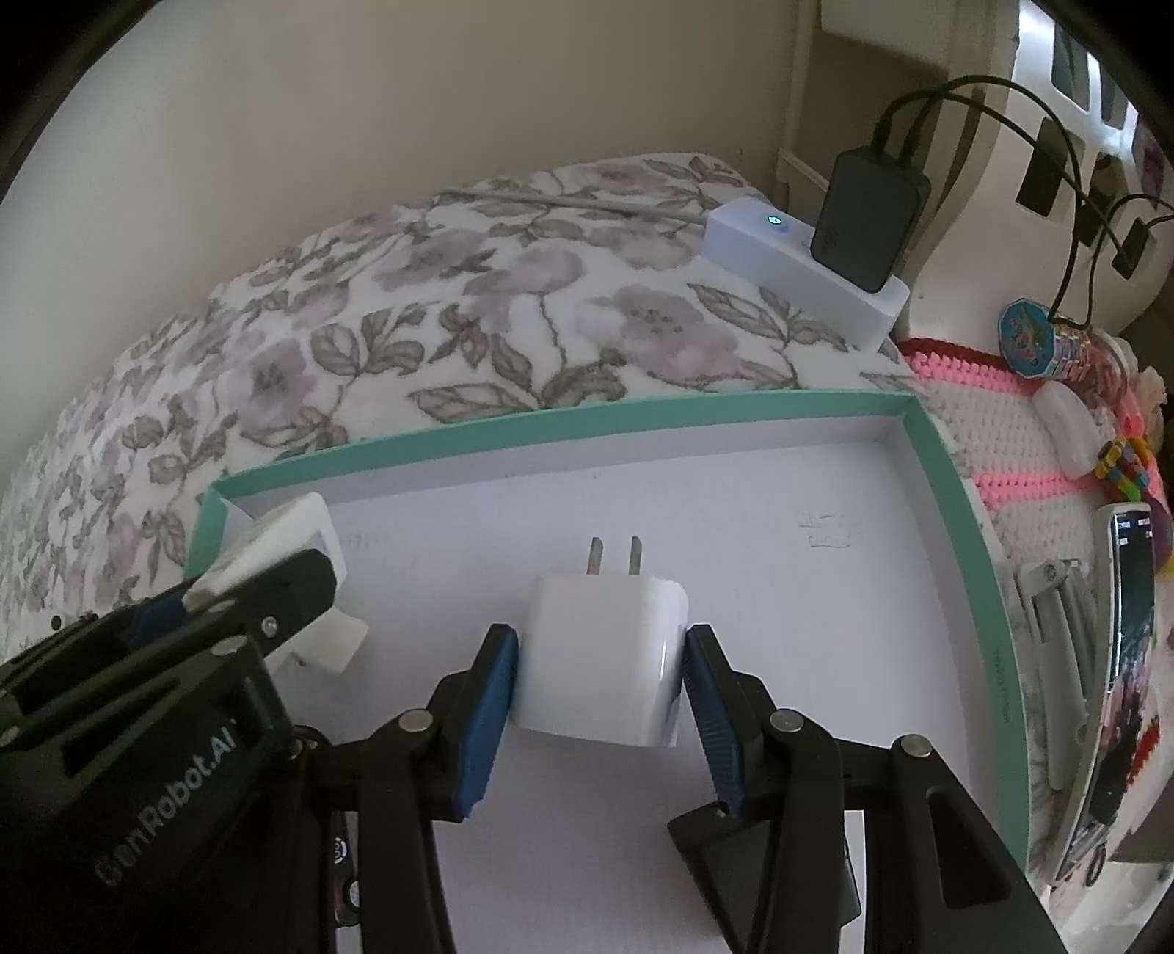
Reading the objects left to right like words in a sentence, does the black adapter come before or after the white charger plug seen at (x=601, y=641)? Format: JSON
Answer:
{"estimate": "after"}
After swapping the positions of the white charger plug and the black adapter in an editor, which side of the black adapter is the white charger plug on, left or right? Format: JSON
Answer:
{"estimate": "right"}
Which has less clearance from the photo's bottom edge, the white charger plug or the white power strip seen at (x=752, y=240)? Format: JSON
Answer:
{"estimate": "the white charger plug"}
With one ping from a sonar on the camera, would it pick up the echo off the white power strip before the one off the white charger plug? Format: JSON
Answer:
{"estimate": "no"}
